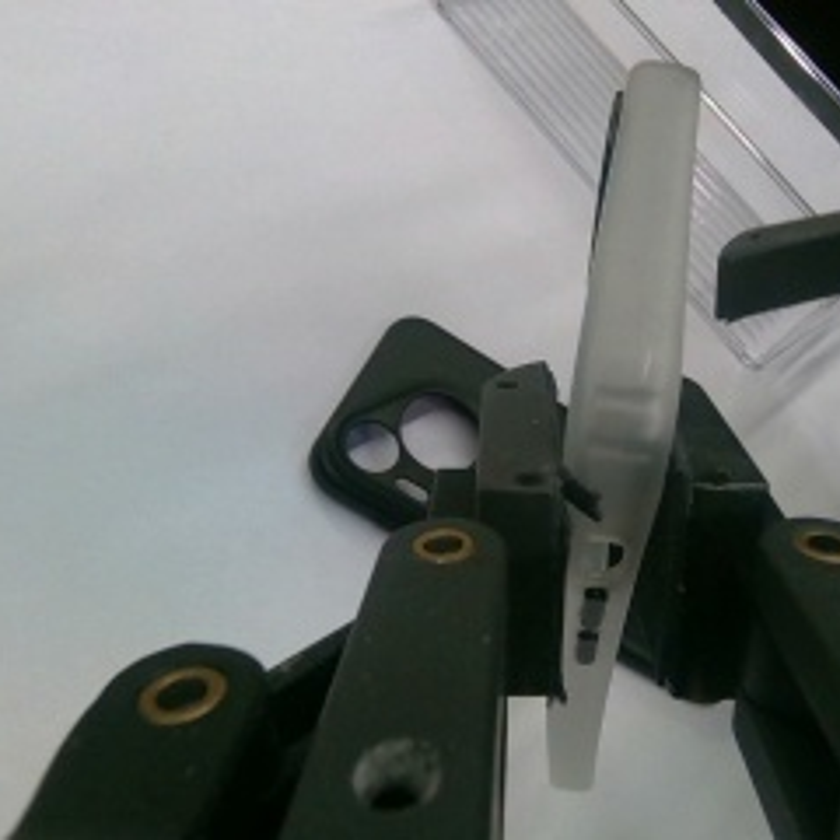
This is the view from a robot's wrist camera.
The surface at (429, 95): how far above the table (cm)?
0.0
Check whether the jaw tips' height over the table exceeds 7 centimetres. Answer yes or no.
Yes
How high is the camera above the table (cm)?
22.4
